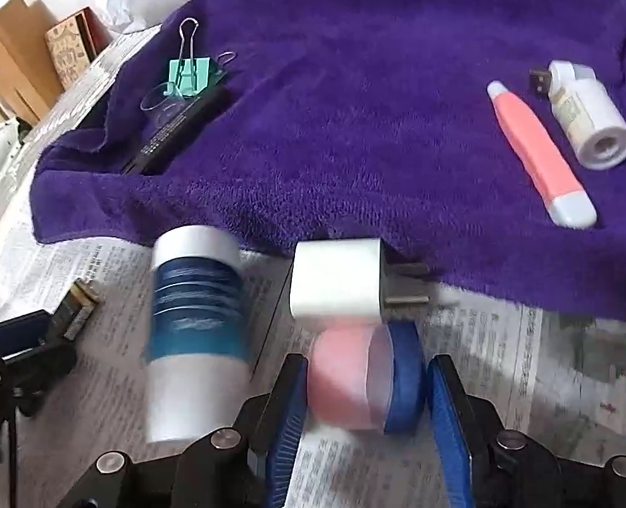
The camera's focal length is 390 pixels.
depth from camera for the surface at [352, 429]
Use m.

0.110 meters

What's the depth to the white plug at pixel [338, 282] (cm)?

11.9 centimeters

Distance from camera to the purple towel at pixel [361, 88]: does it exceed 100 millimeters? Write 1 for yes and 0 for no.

1

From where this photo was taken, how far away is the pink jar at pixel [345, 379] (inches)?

4.2 inches

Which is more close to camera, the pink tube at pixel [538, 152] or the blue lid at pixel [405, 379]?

The blue lid

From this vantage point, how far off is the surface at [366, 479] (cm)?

10.8 centimeters

